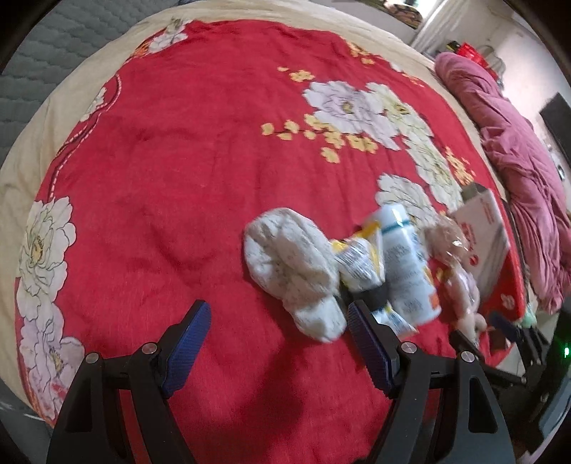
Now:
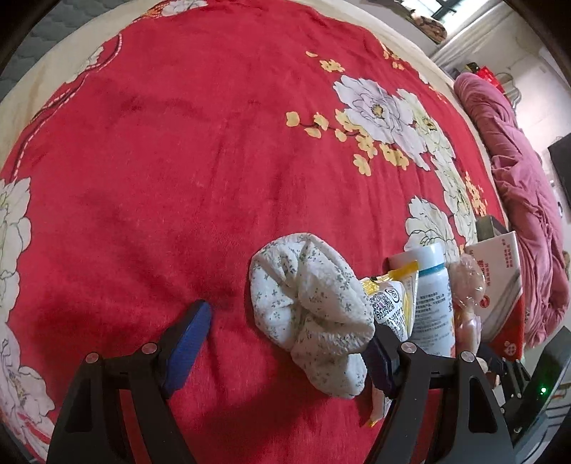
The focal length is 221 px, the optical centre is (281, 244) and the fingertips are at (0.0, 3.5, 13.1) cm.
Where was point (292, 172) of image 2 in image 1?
[269, 168]
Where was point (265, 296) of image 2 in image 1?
[254, 255]
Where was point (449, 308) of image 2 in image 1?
[417, 258]
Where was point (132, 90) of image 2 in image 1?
[140, 124]
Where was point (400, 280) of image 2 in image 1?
[365, 238]
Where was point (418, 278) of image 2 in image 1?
[381, 234]
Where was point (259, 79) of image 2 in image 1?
[238, 99]
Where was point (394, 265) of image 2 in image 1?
[362, 228]
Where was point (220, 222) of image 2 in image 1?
[219, 207]
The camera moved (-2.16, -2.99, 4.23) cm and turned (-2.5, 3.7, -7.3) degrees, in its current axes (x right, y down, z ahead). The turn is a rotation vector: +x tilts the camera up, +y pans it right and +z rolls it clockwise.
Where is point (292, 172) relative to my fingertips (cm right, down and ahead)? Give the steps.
In image 1: (269, 168)
Lens distortion: small
With the camera's turn undone = (269, 168) rotated by (2.5, -3.7, 7.3) degrees = (265, 155)
Shift in x = 265 - 292 = -27 px
Pixels from centre = 265 - 281 = -16 px
Depth = (focal length * move right - pixels from centre * move ahead) / shift = (221 * (-2.16) - (-16) * 4.23) / (-27) = (-477.36 - (-67.68)) / (-27) = -409.68 / (-27) = 15.2 cm
Right of the camera ≈ 0.8 cm
Down from the camera ≈ -5.1 cm
From the fingertips = (right, down, depth) - fingertips = (0.8, -5.1, 15.2) - (0.0, 3.5, 13.1) = (0.8, -8.6, 2.1) cm
Would the fingertips close on that exact spot? no
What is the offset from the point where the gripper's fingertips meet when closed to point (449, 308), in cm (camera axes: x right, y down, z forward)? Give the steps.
In image 1: (417, 258)
Lens distortion: too large to triangulate
Depth by eye ≈ 12.7 cm
Right of the camera ≈ 12.7 cm
Down from the camera ≈ 4.9 cm
From the fingertips = (right, down, depth) - fingertips = (12.7, 4.9, 12.7) - (0.0, 3.5, 13.1) = (12.7, 1.4, -0.4) cm
Would the fingertips close on that exact spot? no
